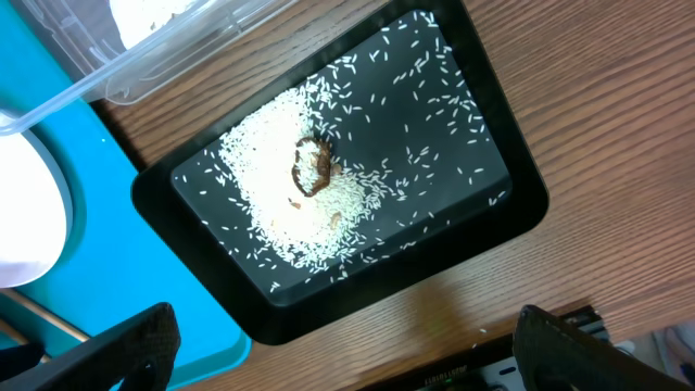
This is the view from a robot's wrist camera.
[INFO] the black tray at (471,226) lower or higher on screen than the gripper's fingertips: Higher.
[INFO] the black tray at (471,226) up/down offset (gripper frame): Down by 0.08 meters.
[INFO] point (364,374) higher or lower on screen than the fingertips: Lower.
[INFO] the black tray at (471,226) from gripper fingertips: 0.23 meters.
